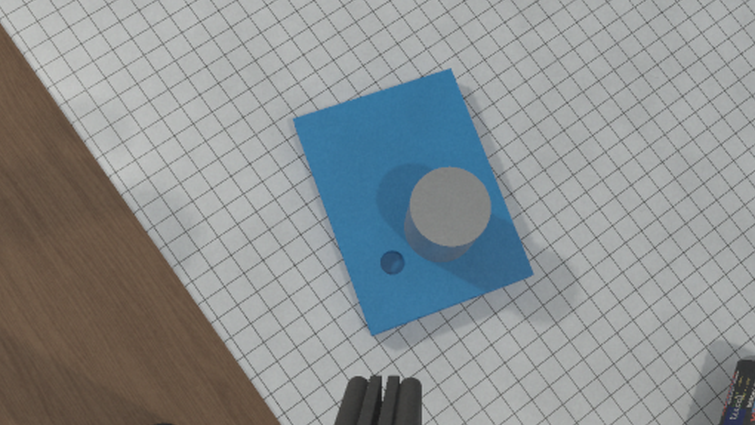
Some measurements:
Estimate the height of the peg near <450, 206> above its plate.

Approx. 6.2cm

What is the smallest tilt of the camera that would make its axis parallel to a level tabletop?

Approx. 76 degrees

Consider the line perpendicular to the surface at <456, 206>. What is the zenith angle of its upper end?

Approx. 0 degrees

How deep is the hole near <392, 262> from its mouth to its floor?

Approx. 1.0cm

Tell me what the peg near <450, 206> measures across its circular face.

Approx. 5.2cm

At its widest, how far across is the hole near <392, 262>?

Approx. 1.8cm

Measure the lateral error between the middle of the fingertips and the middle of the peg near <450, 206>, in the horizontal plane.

Approx. 12.5cm

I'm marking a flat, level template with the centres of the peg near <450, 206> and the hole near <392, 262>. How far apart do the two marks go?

Approx. 4.3cm

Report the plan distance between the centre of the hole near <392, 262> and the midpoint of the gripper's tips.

Approx. 9.0cm

